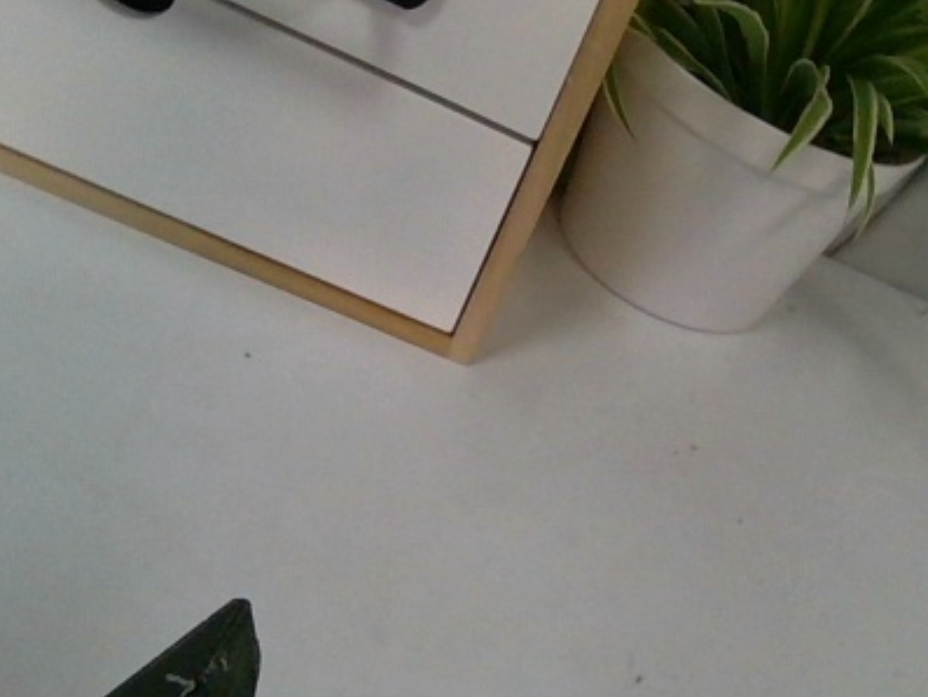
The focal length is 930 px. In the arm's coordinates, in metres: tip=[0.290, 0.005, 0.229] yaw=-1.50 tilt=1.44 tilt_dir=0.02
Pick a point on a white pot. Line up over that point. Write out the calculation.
White pot: pixel (676, 216)
Going straight down, the gripper lands: below the image
Gap right in the image ≈ 0.103 m
Gap up in the image ≈ 0.368 m
Image right, in the arm's axes = (cos(yaw), sin(yaw)) = (cos(-1.50), sin(-1.50)) = (0.071, -0.997)
Image up, in the arm's axes = (-sin(yaw), cos(yaw)) = (0.997, 0.071)
Move = gap right · image right + gap up · image up = 0.103 · (0.071, -0.997) + 0.368 · (0.997, 0.071) = (0.374, -0.077) m
Target = tip + move = (0.290, 0.005) + (0.374, -0.077) = (0.664, -0.072) m
Length of the move = √(0.374² + (-0.077)²) = 0.382 m
Lined up to begin with (within 0.02 m)? 0.382 ≥ 0.02, so no
